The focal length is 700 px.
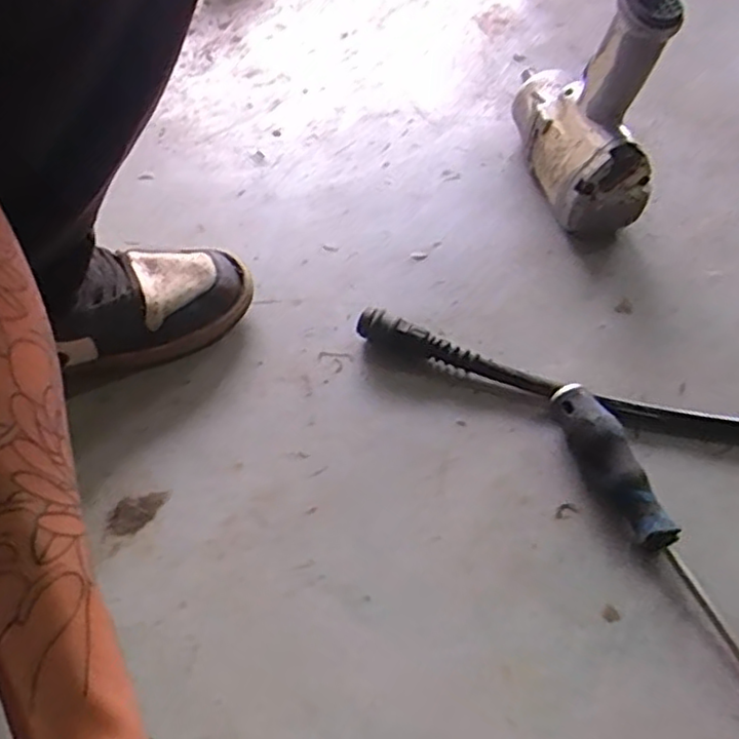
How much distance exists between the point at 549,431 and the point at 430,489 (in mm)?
93

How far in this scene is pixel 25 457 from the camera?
26.0 cm

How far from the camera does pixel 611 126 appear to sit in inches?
22.00

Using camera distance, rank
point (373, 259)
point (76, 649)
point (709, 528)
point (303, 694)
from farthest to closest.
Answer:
1. point (373, 259)
2. point (709, 528)
3. point (303, 694)
4. point (76, 649)

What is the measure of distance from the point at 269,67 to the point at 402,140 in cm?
20.3

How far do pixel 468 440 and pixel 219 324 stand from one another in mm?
206

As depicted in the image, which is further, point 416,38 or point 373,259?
point 416,38

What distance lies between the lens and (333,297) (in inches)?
22.55

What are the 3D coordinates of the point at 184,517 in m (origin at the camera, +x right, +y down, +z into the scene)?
(-0.125, 0.099, 0.468)

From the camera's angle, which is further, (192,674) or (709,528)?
(709,528)

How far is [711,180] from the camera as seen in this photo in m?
0.664

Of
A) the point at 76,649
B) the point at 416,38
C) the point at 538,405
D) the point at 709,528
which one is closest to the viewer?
the point at 76,649

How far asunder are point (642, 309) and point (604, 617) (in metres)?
0.249

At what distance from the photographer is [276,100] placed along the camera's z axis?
0.727m

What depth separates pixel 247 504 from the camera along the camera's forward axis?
0.475 meters

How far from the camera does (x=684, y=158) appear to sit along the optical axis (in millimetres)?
674

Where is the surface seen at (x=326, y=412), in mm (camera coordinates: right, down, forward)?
(-32, 30, 513)

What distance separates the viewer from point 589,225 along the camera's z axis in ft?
1.977

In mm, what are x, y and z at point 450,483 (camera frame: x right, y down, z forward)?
(53, 76, 485)

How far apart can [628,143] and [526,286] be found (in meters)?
0.132

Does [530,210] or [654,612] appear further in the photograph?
[530,210]

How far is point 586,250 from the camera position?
24.15 inches

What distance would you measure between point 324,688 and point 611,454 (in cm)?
22.4
